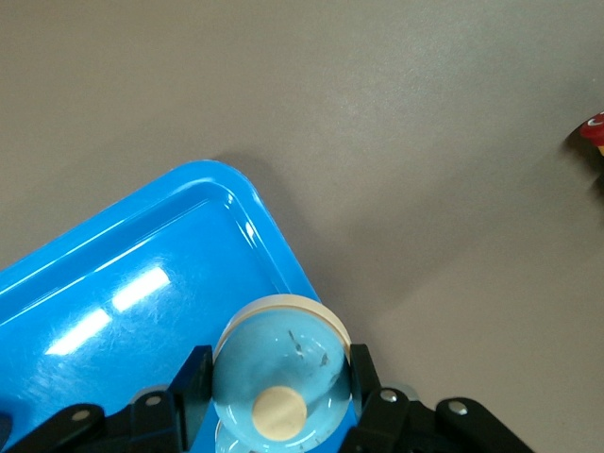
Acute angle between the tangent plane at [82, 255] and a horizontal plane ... 67 deg
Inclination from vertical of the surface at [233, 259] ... 90 deg
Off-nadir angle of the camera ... 3 deg
